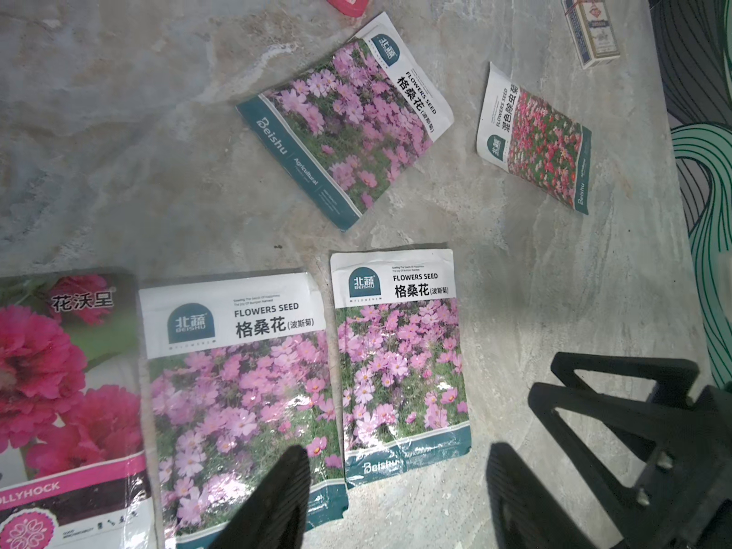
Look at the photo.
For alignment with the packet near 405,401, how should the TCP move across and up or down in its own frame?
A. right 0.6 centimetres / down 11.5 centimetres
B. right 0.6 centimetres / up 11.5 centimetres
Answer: A. right 0.6 centimetres / down 11.5 centimetres
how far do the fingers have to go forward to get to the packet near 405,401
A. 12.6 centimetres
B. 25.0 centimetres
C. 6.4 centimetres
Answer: A. 12.6 centimetres
